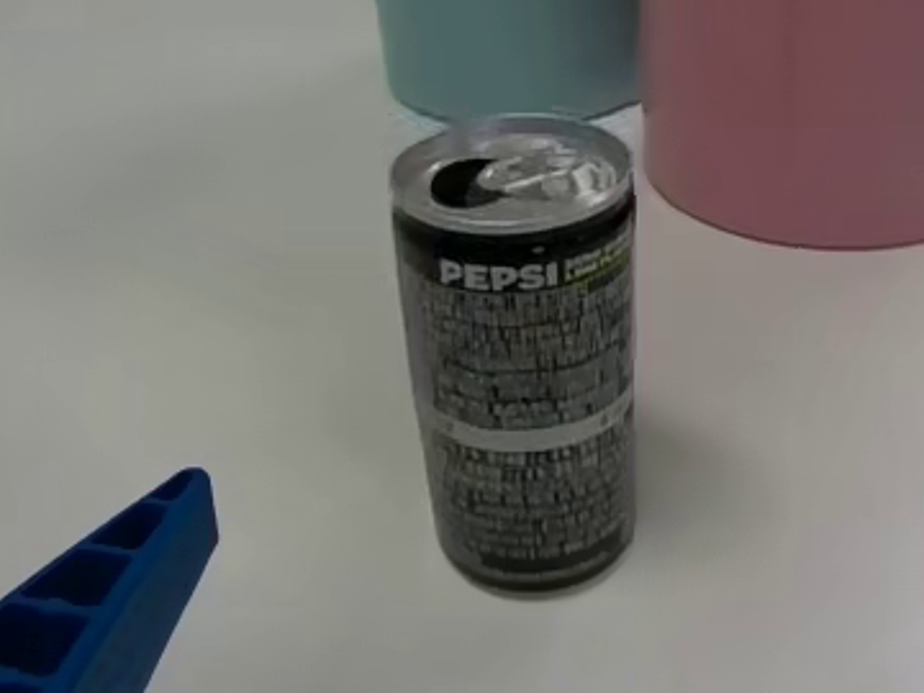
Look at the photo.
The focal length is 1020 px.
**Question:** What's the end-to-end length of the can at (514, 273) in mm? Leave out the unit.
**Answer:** 112

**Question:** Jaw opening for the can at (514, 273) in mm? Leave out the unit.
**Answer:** 49

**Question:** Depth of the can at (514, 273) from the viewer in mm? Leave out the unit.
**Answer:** 198

